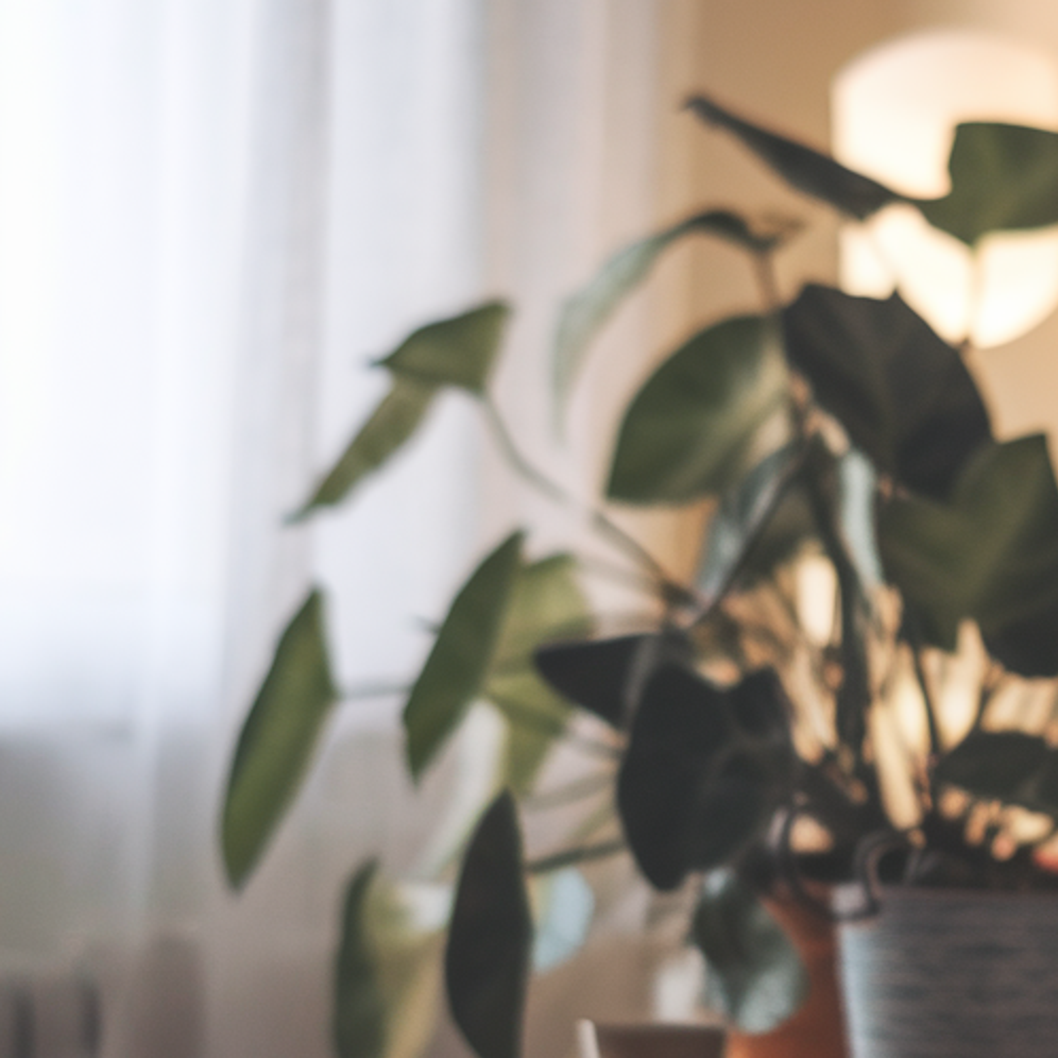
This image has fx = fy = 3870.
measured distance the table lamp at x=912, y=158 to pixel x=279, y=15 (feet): 1.5
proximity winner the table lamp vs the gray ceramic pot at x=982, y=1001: gray ceramic pot
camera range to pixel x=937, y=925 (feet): 6.2
